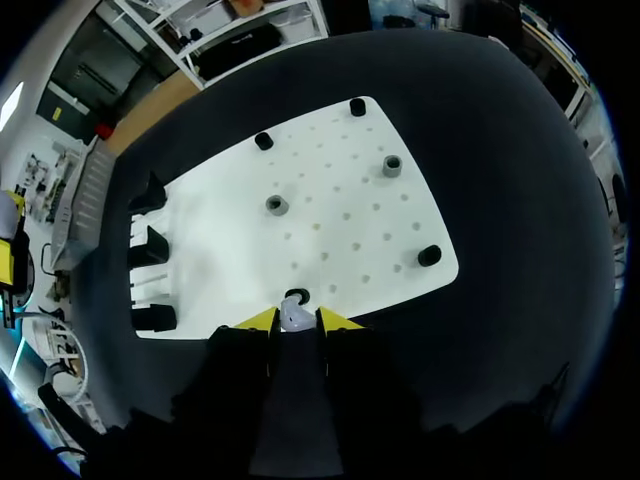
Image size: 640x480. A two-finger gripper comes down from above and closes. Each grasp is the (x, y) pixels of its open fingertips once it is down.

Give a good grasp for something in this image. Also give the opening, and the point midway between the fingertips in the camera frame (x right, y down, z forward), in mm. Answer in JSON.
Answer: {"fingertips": [[154, 225], [160, 285]], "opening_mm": 62, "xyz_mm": [-138, 19, 159]}

